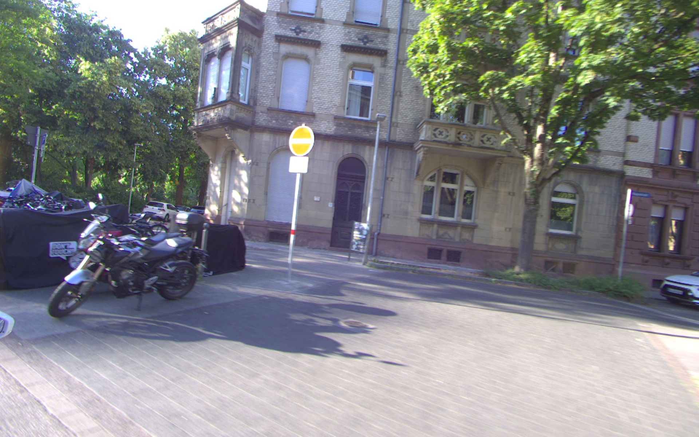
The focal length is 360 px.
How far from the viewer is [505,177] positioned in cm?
1506

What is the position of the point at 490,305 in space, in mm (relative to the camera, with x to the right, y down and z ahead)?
(2922, 1551, 7511)

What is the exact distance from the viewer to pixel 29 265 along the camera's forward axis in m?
5.16

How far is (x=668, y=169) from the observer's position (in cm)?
1544

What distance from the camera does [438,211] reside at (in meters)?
15.2

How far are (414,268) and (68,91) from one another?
85.7ft

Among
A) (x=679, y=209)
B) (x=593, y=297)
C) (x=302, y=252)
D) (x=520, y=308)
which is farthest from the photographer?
(x=679, y=209)

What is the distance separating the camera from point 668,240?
1560 centimetres

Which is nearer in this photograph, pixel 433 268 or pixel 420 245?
pixel 433 268

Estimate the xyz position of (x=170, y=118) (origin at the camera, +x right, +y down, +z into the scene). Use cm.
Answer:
(-1827, -1065, 3629)

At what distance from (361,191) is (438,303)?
28.1 feet

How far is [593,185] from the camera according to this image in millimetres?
15409

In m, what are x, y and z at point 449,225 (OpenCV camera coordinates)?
(4.07, -0.12, 14.90)

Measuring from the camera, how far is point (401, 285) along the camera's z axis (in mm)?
8673

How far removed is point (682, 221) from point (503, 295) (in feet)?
43.0

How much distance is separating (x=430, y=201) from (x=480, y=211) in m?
2.05

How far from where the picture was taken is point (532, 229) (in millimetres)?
11728

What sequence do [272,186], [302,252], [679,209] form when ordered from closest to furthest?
[302,252] < [272,186] < [679,209]

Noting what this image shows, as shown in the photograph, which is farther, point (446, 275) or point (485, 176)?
point (485, 176)

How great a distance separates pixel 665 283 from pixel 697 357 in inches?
364

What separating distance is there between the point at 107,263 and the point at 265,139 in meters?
10.9

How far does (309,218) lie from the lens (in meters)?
14.7

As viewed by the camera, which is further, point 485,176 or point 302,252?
point 485,176
